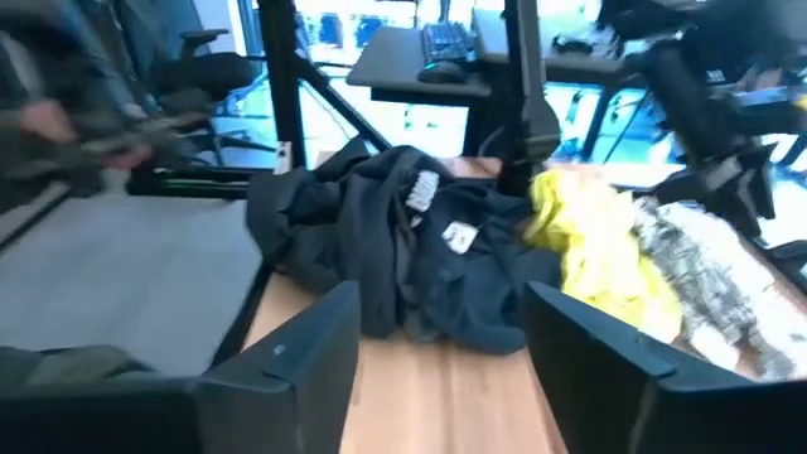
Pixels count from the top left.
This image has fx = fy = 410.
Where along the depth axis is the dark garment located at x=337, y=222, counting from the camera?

About 50.0 centimeters

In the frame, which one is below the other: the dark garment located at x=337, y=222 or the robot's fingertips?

The robot's fingertips

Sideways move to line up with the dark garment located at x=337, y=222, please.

9.8 centimeters to the left

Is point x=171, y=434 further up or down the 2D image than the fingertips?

Down

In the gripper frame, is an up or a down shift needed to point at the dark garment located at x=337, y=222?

Down

